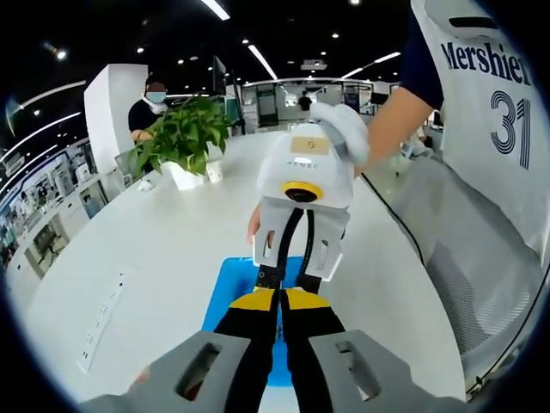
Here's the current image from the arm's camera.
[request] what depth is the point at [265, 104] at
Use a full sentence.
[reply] Measured from the camera, the point at [265, 104] is 516.4 centimetres away.
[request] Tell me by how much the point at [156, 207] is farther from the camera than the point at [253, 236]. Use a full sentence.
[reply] The point at [156, 207] is more remote from the camera than the point at [253, 236] by 35.0 centimetres.
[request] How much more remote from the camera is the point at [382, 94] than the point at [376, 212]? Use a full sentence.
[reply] Along the depth axis, the point at [382, 94] lies beyond the point at [376, 212] by 317.1 centimetres.
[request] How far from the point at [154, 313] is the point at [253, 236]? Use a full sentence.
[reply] The Euclidean distance from the point at [253, 236] to the point at [154, 313] measures 23.0 centimetres.
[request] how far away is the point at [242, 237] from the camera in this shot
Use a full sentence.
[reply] Looking through the camera, the point at [242, 237] is about 36.6 centimetres away.
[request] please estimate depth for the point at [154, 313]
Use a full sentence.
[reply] In camera coordinates, the point at [154, 313] has a depth of 20.6 centimetres.
